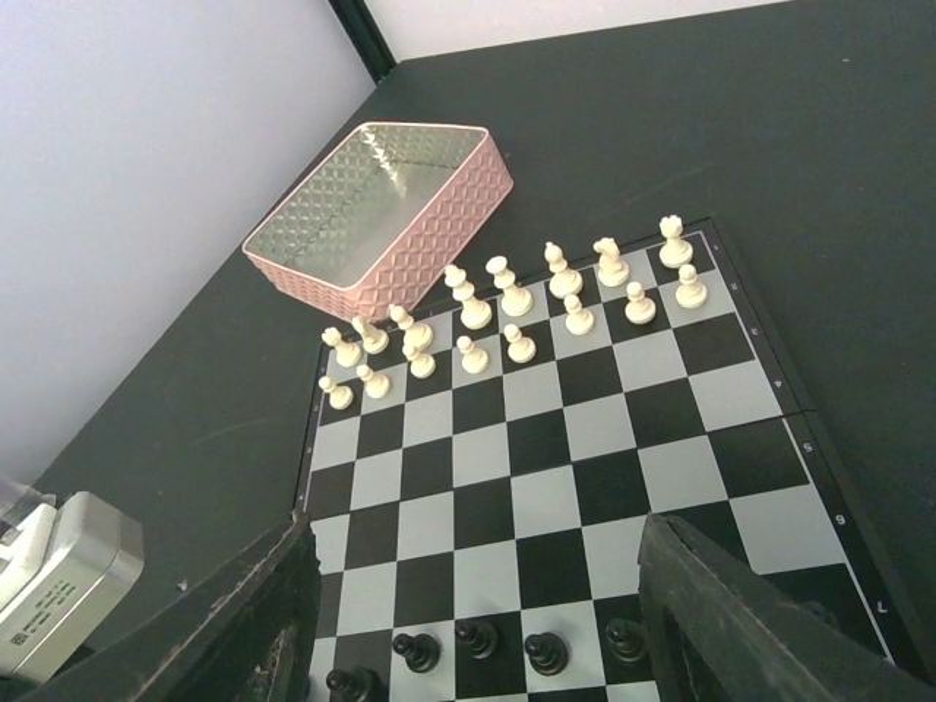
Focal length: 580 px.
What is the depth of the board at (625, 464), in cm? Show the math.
True span ≈ 27.2 cm
Endpoints: (298, 494), (828, 446)
Span in the image = √((828 - 298)² + (494 - 446)²) = 532 px
Depth = focal length · true span / span in the image = 580 · 27.2 / 532 = 29.7 cm
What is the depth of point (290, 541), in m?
0.082
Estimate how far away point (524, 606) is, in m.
0.245
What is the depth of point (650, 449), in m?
0.264
